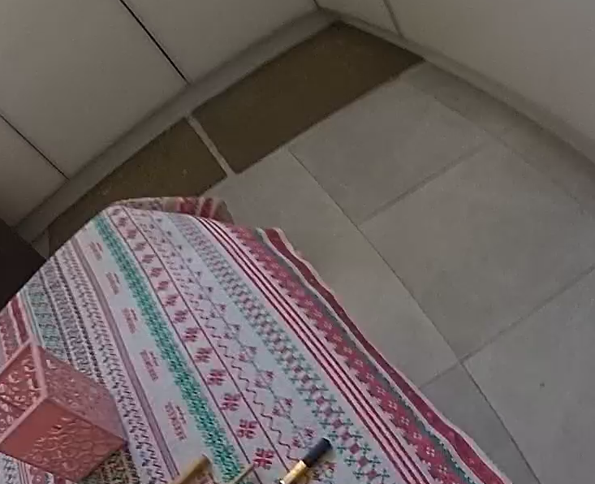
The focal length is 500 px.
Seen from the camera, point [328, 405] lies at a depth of 33 centimetres.
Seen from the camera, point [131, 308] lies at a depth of 50 centimetres.
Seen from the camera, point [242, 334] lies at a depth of 40 centimetres.
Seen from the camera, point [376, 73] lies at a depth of 113 centimetres.
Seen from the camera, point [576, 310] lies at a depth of 57 centimetres.
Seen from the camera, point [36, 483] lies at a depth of 39 centimetres.
